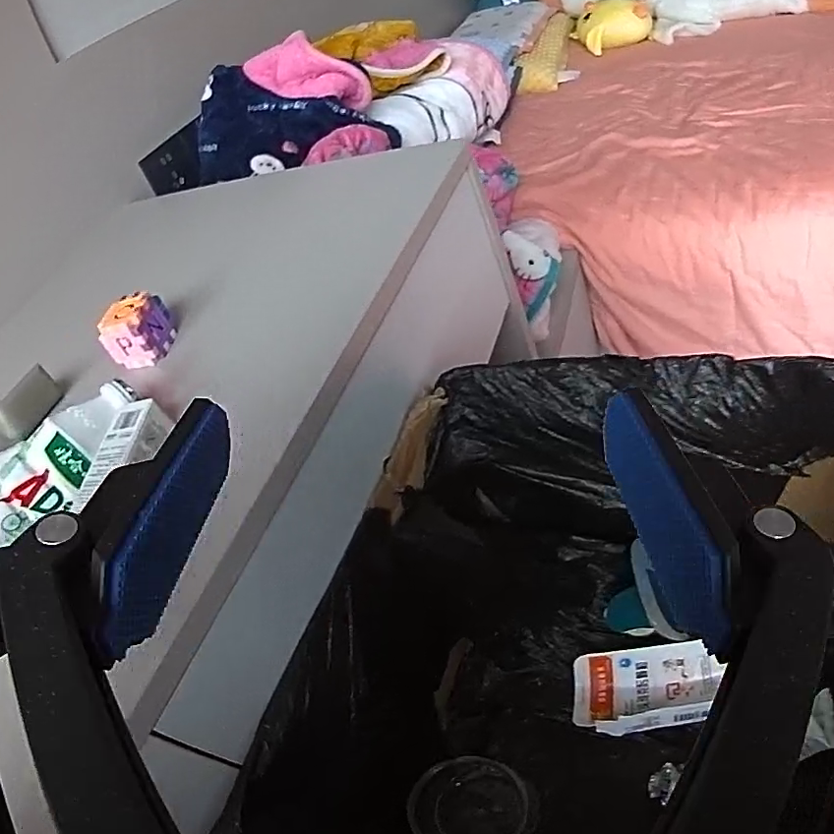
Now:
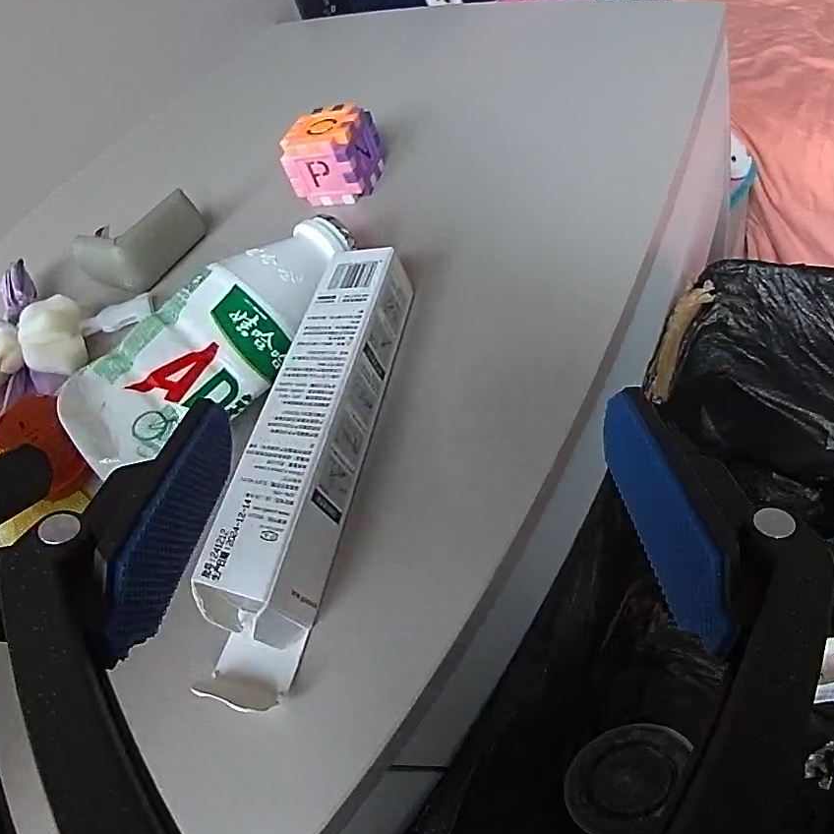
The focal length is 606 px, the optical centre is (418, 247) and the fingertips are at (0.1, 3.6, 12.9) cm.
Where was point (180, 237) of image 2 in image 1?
[42, 400]
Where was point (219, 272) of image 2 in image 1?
[49, 424]
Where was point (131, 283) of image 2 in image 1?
[11, 435]
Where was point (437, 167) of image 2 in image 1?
[209, 332]
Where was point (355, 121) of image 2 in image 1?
[144, 305]
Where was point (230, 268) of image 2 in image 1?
[55, 420]
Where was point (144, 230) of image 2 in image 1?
[15, 396]
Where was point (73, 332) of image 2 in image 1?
out of view
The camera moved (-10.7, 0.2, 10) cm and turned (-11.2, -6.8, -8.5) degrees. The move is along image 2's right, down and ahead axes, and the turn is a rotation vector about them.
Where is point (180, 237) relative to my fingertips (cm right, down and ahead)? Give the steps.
Same point in image 1: (42, 400)
Lens distortion: too large to triangulate
Depth by eye ≈ 31.4 cm
Right of the camera ≈ -13.1 cm
Down from the camera ≈ -0.5 cm
From the fingertips = (right, down, depth) - fingertips = (-13.1, -0.5, 31.4) - (0.1, 3.6, 12.9) = (-13.2, -4.1, 18.5) cm
Is that point where the fingertips would close? no
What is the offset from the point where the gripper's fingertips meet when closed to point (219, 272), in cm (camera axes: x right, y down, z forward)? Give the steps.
Same point in image 1: (49, 424)
Lens distortion: too large to triangulate
Depth by eye ≈ 22.3 cm
Right of the camera ≈ -7.6 cm
Down from the camera ≈ 1.0 cm
From the fingertips = (right, down, depth) - fingertips = (-7.6, 1.0, 22.3) - (0.1, 3.6, 12.9) = (-7.7, -2.6, 9.4) cm
Is that point where the fingertips would close? no
